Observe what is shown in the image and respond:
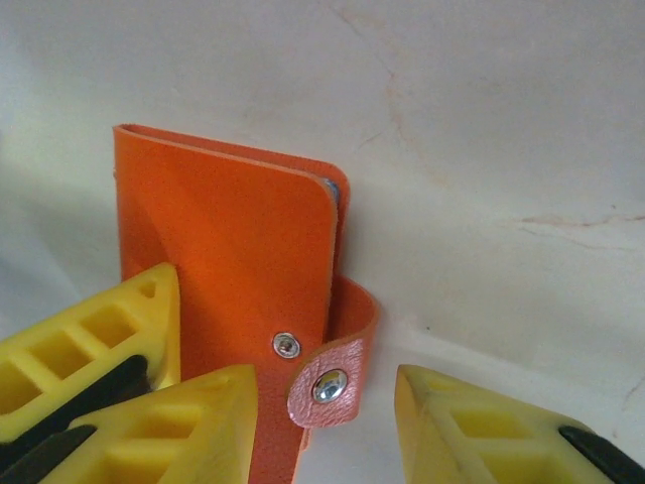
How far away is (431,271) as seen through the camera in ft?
0.335

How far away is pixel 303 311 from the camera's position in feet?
0.342

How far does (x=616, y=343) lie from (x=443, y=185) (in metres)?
0.054

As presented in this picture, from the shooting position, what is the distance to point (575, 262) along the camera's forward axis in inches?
3.51

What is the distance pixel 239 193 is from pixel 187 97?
1.41 inches

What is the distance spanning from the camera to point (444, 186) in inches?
3.72

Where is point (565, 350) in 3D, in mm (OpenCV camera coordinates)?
(60, 26, 96)

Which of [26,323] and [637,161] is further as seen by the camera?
[26,323]

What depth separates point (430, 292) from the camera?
10.4cm

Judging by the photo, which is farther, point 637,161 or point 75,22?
point 75,22

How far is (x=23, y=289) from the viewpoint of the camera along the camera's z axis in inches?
6.69

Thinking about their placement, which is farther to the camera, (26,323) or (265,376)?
(26,323)

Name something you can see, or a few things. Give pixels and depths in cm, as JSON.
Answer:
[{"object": "silver snap", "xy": [330, 386], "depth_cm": 10.0}, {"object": "orange card holder", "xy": [233, 252], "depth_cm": 10.5}]

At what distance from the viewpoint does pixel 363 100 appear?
0.095 metres

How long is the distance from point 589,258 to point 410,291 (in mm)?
41

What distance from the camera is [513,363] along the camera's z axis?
0.101 metres

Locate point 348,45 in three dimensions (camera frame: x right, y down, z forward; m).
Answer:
(0.006, -0.046, 0.093)

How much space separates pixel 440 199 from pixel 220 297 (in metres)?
0.065
